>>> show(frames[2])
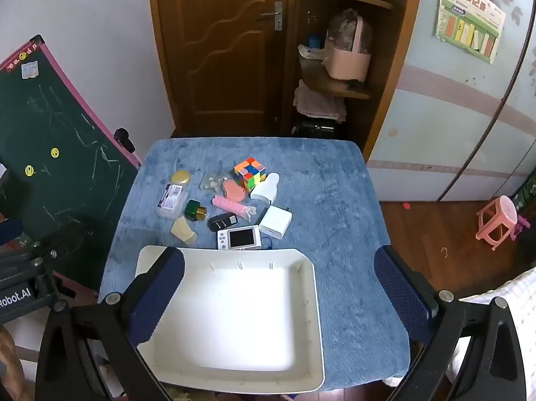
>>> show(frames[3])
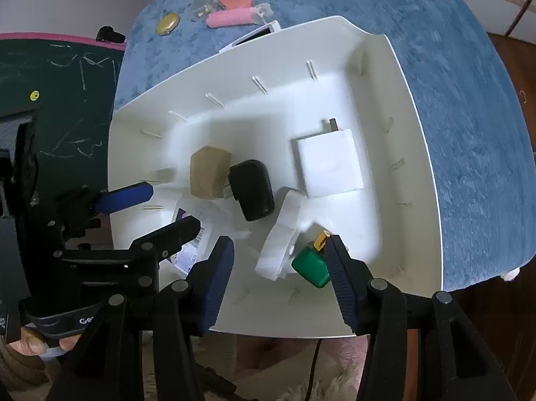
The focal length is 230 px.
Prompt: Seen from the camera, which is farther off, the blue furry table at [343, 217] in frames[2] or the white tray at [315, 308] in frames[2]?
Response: The blue furry table

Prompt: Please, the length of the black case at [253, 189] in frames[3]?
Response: 59 mm

